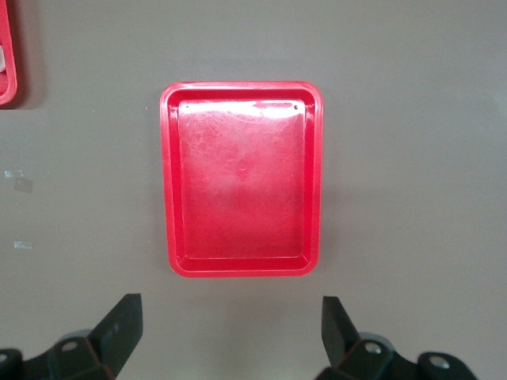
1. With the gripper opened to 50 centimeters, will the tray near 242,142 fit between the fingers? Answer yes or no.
yes
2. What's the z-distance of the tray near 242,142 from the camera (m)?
approx. 0.532 meters
